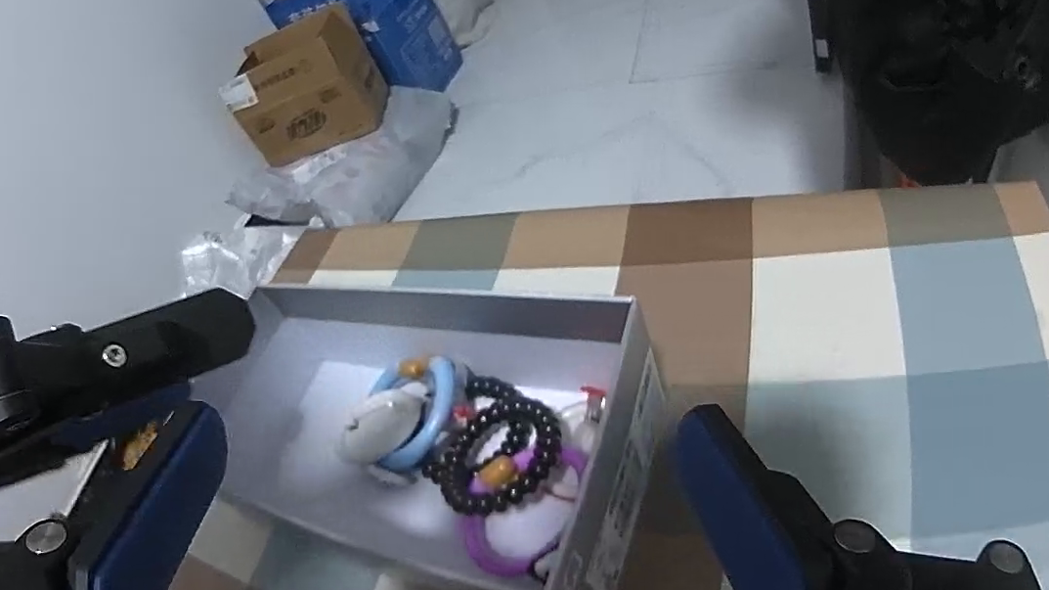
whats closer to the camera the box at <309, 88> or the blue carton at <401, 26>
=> the box
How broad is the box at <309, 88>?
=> 11.3 inches
